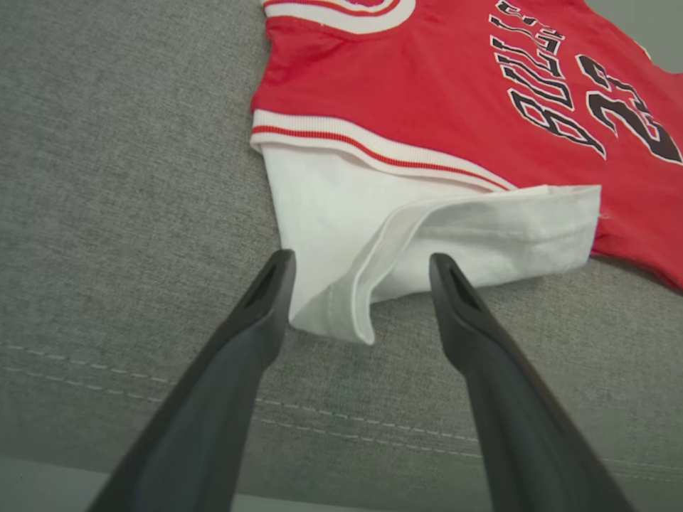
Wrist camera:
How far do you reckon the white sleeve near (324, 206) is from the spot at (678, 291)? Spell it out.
eight inches
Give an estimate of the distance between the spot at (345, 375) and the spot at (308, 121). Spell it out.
four inches
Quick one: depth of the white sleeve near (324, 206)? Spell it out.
five inches
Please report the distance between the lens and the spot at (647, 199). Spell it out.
eight inches
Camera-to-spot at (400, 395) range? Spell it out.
five inches
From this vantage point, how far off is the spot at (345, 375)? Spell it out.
five inches
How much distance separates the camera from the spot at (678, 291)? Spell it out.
seven inches
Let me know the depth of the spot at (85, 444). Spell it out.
four inches
